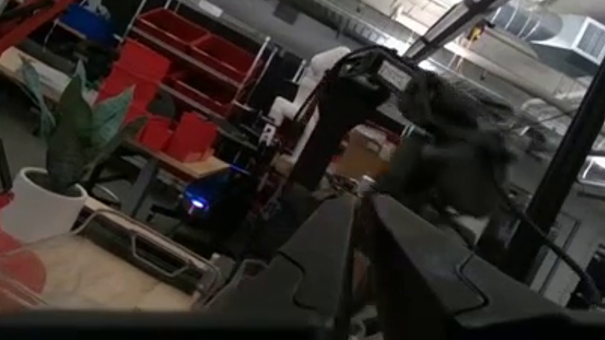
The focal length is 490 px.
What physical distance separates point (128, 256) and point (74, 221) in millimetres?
97

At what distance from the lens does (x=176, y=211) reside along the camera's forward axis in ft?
10.870

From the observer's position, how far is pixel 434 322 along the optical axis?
0.222 feet

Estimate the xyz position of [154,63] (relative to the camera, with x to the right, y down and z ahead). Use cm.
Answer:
(-72.3, -52.0, 237.6)

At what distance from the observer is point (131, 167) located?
345.9 cm

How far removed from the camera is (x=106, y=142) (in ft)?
2.288

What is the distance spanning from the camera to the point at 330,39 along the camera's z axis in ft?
15.829

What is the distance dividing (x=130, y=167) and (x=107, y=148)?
114.10 inches

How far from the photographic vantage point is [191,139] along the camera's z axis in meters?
2.439

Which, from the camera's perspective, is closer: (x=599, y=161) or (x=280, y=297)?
(x=280, y=297)

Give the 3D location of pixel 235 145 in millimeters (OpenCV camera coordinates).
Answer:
(-449, -171, 3306)

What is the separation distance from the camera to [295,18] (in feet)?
15.701

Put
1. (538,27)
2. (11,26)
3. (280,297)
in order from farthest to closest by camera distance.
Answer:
(538,27) → (11,26) → (280,297)

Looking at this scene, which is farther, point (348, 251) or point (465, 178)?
point (465, 178)

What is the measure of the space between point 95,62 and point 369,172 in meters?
2.243

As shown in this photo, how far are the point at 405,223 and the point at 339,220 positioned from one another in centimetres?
1.2

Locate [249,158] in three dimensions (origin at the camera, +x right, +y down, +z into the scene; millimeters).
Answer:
(-356, -79, 3296)

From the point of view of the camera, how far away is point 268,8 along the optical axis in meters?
4.758

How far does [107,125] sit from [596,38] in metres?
3.516

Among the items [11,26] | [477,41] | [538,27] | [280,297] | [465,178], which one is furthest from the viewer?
[477,41]

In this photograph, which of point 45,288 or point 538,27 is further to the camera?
point 538,27

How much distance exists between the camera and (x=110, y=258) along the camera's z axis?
29.65 inches

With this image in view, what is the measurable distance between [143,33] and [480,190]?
408.1 cm
